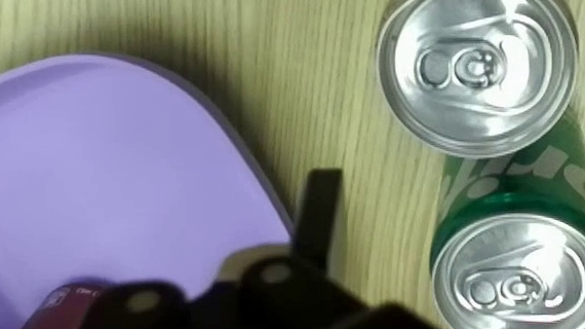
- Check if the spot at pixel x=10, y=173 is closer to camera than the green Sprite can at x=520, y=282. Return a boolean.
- False
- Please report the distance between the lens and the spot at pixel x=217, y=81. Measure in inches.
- 13.2 inches
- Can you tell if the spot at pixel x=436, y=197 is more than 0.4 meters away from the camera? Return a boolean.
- False
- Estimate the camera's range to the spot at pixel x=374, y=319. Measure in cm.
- 9.6 centimeters
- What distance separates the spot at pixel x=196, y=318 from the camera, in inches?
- 4.5 inches
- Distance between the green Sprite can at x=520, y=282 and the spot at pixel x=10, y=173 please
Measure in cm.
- 25.5 centimeters
